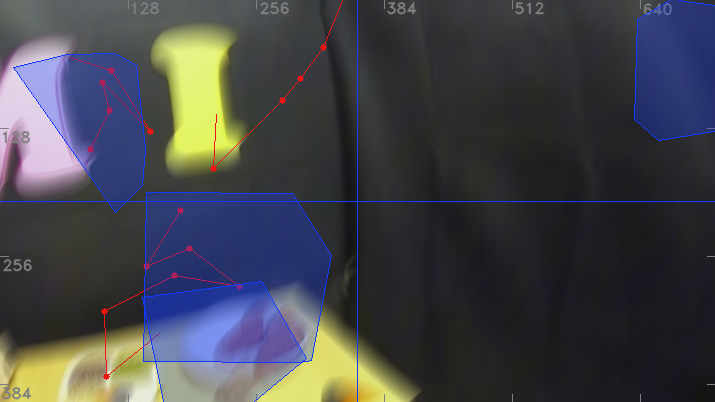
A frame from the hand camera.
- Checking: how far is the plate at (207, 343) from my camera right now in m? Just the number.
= 0.531
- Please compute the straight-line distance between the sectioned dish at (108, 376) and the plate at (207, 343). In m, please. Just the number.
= 0.170
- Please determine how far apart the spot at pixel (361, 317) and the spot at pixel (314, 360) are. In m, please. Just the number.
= 0.514
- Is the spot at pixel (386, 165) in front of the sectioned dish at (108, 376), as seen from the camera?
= No.
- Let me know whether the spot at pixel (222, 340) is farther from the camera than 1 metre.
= No.
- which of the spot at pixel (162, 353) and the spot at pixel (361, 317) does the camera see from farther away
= spot at pixel (361, 317)
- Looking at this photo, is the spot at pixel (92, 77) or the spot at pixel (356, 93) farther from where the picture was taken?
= spot at pixel (356, 93)
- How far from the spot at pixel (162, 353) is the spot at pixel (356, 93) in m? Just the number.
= 0.750
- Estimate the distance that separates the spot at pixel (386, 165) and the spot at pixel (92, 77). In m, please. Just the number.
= 0.659
